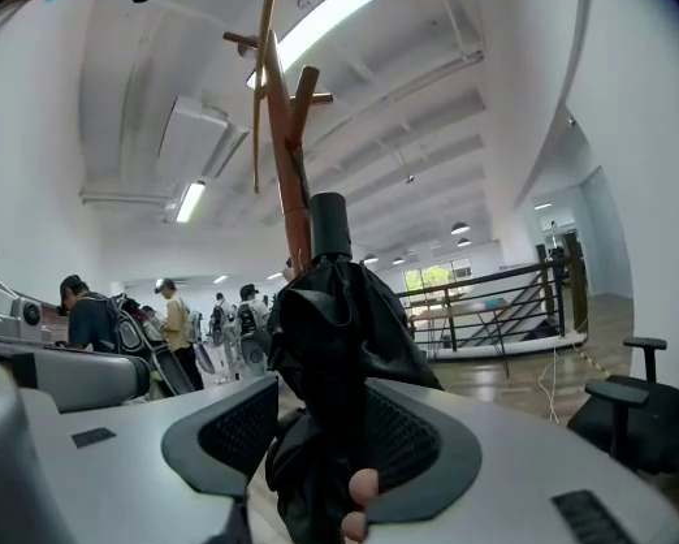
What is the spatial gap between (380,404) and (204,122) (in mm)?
2161

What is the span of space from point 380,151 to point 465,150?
5.475 ft

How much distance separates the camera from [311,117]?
2160 millimetres

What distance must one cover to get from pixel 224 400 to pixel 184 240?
4.729m

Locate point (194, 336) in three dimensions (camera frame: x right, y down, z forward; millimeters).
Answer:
(-1734, 769, 1942)

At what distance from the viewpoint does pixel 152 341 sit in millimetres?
788

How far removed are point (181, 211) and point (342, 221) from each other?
11.179 ft

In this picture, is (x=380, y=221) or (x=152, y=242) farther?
(x=380, y=221)

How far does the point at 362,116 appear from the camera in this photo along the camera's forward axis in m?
2.217

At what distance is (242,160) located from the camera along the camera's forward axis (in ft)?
8.358

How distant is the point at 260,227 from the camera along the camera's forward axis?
4588mm

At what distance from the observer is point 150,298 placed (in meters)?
3.056

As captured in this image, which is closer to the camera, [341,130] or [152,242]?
[341,130]

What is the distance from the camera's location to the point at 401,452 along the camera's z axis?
0.198 feet

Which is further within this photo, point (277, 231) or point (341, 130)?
point (277, 231)

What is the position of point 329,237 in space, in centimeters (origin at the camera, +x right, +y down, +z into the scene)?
(-0.6, -2.2, 12.4)

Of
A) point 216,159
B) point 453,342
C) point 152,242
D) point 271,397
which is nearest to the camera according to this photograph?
point 271,397

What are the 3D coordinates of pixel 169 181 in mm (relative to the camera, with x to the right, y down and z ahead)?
(-2069, -1147, 1824)

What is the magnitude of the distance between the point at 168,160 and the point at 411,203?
15.716ft

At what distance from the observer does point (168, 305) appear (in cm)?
181.4

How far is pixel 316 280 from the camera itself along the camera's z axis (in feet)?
0.368

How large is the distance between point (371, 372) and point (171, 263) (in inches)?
182.02

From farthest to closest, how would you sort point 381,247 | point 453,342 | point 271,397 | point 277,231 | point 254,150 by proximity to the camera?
point 381,247 → point 277,231 → point 453,342 → point 254,150 → point 271,397
